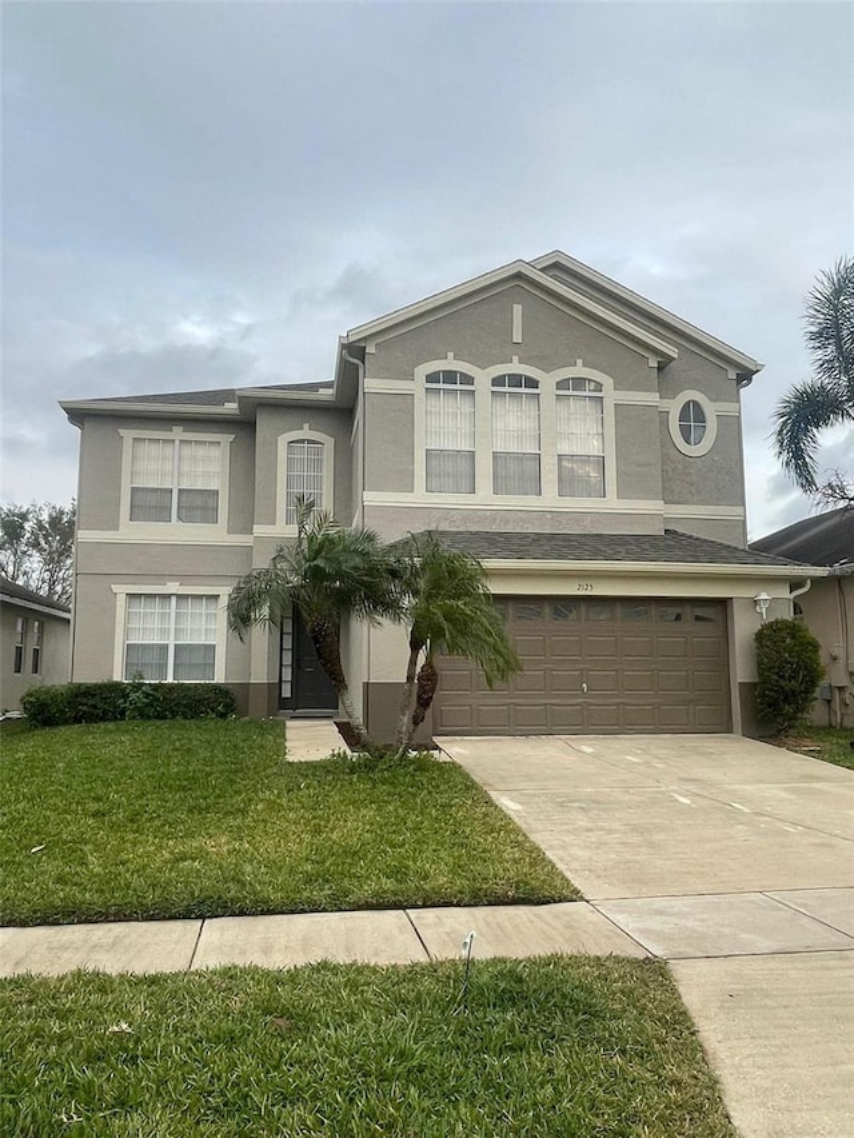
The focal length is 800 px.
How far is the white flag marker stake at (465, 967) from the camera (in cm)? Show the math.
Edge pixels: (470, 931), (459, 1010)
Real span: about 38.0 cm
Apparent span = sqrt((470 - 459)^2 + (1010 - 931)^2) = 80 px
Depth = focal length * real span / apparent span = 800 * 38.0 / 80 = 380.0 cm
